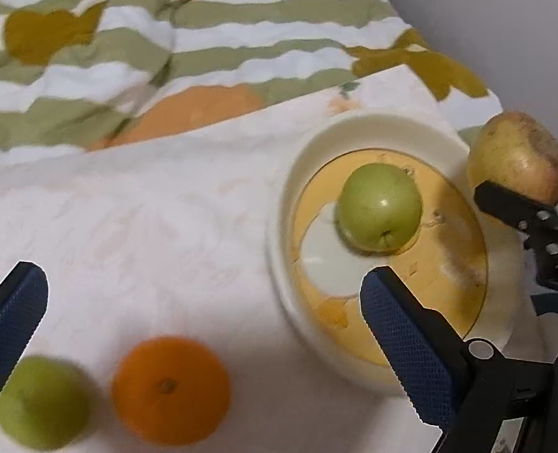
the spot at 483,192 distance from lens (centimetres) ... 19.7
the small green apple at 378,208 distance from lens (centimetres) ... 21.8
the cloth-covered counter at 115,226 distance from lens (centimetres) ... 22.4
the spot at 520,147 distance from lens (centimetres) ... 18.6
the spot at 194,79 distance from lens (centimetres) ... 51.1
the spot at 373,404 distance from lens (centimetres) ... 22.0
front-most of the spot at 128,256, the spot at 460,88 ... spot at 128,256
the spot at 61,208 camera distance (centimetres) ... 21.9
